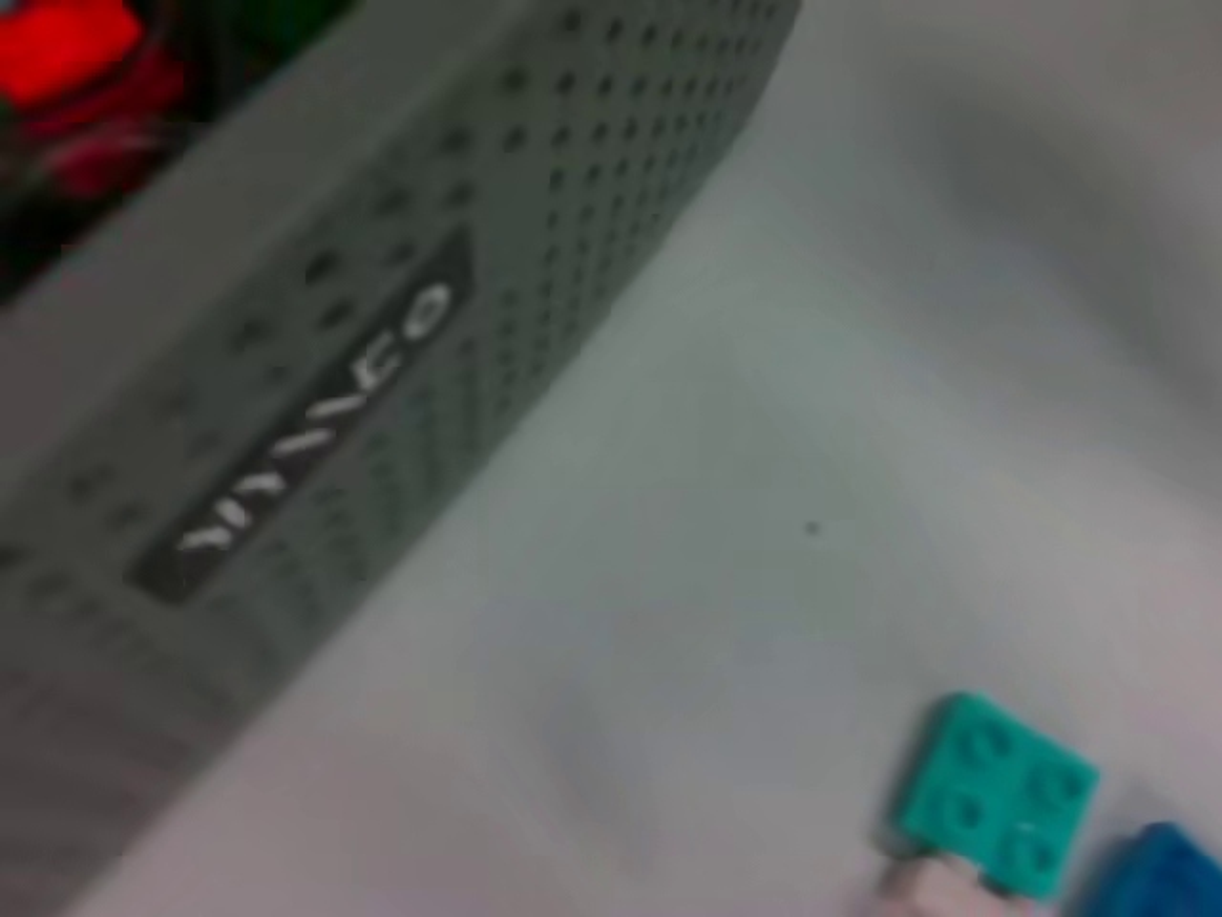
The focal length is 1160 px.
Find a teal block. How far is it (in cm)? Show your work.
Position in the image: (999, 797)
Endpoints: (925, 756), (1072, 839)
Apparent size = sqrt((1072 - 925)^2 + (839 - 756)^2) = 169 px
Physical size: about 3.1 cm
Distance = focal length * physical size / apparent size = 1160 * 3.1 / 169 = 21.3 cm
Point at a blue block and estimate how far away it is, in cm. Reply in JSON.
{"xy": [1165, 877], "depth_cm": 23.0}
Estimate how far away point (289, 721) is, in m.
0.228
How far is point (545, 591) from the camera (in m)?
0.242
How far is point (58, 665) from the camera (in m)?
0.129
